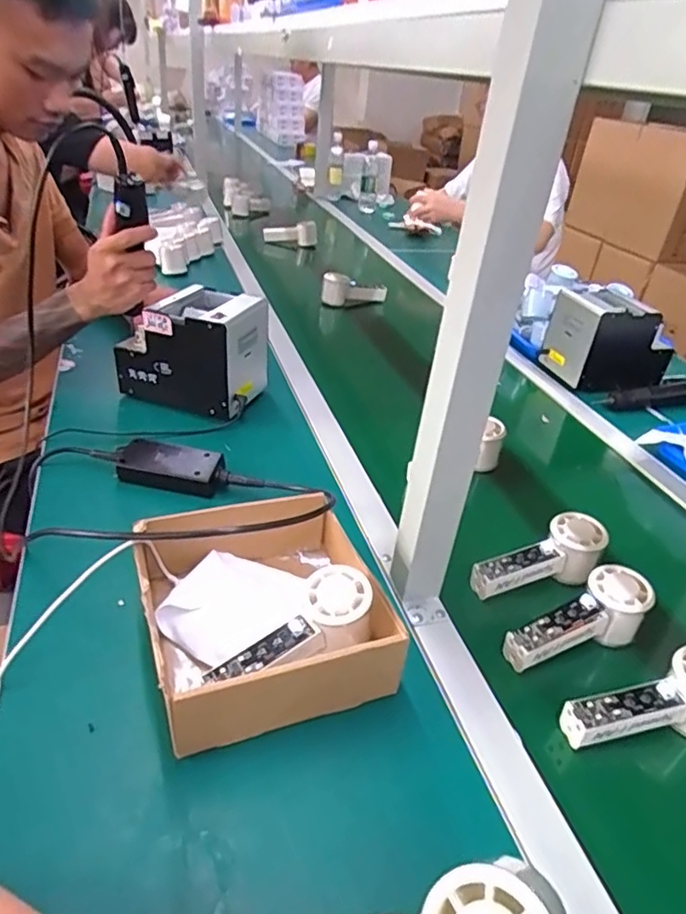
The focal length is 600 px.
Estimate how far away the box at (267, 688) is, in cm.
51.7
